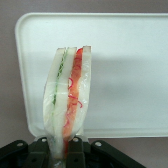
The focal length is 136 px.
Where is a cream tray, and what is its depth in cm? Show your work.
Location: (129, 70)
Endpoints: (100, 13), (100, 137)
Size in pixels = 137 − 13 = 124 px
Actual size ≈ 27.3 cm
Distance from the camera = focal length × actual size / size in pixels = 136 × 27.3 / 124 = 29.9 cm
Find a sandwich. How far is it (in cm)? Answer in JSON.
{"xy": [68, 101], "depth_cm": 13.8}
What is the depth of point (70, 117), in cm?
13.3
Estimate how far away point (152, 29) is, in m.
0.253
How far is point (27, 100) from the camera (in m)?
0.297
